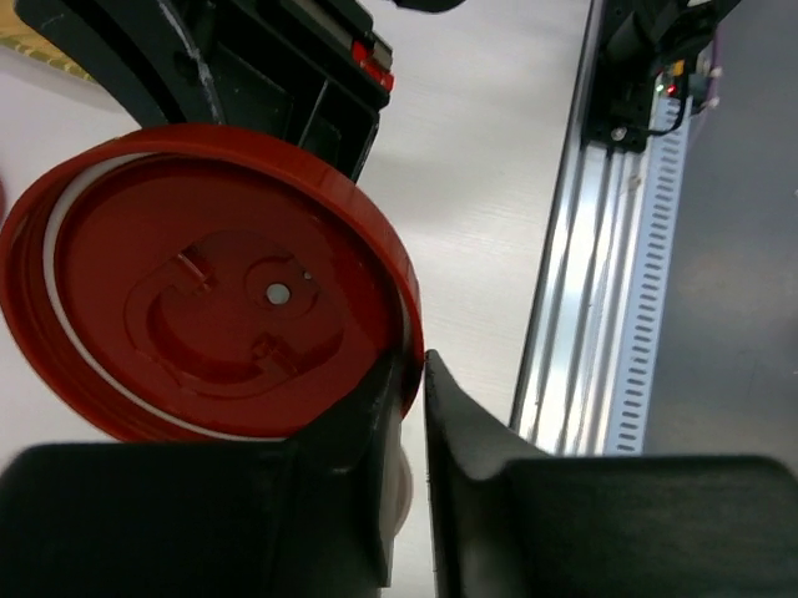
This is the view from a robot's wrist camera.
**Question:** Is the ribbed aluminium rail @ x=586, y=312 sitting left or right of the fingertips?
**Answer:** right

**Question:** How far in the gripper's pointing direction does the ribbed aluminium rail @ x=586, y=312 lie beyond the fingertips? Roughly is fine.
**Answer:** 9 inches

